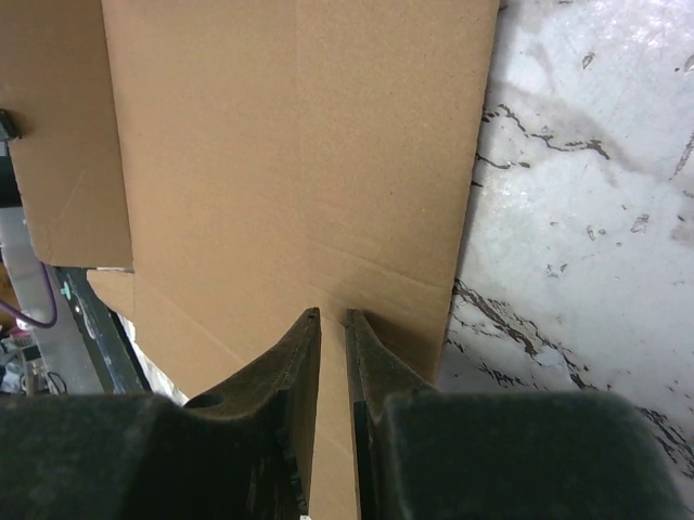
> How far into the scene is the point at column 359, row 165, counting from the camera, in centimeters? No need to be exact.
14 centimeters.
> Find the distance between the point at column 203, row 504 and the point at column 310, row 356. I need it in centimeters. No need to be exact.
7 centimeters or so.
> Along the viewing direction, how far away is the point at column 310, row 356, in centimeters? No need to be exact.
Around 11 centimeters.
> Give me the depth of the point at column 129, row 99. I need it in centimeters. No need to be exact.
Close to 25 centimeters.
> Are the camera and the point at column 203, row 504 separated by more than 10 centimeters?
no
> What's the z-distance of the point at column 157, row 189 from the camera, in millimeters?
Close to 250 millimeters.
